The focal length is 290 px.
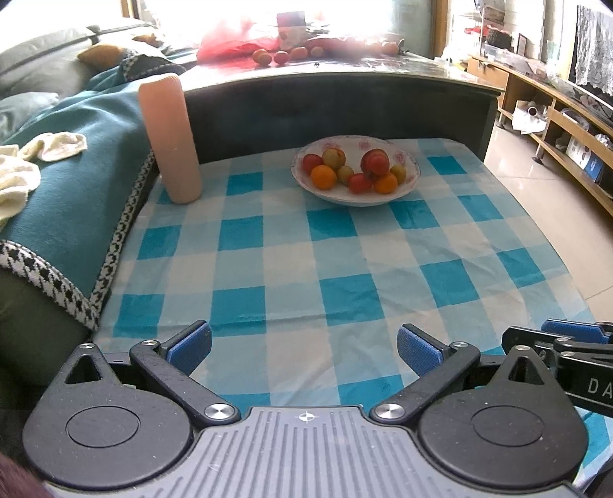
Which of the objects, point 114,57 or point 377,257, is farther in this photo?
point 114,57

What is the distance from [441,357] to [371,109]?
43.8 cm

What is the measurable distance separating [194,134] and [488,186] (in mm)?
489

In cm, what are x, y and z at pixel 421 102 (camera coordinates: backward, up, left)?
(-42.5, 25.4, -19.9)

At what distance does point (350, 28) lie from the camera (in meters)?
0.75

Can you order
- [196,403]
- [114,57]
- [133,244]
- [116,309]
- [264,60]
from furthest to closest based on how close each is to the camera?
1. [114,57]
2. [264,60]
3. [133,244]
4. [116,309]
5. [196,403]

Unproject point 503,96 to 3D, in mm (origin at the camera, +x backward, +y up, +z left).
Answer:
(-1201, 889, -1129)

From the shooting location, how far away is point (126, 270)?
0.30m

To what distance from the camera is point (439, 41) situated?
198.2cm

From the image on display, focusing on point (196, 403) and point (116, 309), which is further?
point (116, 309)

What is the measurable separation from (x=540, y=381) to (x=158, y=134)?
1.320 feet

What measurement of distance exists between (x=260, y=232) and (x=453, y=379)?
30.0 centimetres

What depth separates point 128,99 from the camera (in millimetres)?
376

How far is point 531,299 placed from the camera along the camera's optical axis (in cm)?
24.8

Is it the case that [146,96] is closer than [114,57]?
Yes

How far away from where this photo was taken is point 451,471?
3.7cm

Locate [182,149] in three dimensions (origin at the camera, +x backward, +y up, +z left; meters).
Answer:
(-0.338, 0.131, 0.162)

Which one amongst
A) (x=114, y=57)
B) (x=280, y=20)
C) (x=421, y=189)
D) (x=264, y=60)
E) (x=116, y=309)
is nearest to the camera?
(x=116, y=309)

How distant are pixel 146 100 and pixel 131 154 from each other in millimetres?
112

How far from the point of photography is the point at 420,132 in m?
0.47

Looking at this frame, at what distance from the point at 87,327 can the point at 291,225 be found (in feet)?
0.88

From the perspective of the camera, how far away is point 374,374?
221 millimetres

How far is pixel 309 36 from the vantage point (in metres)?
0.61
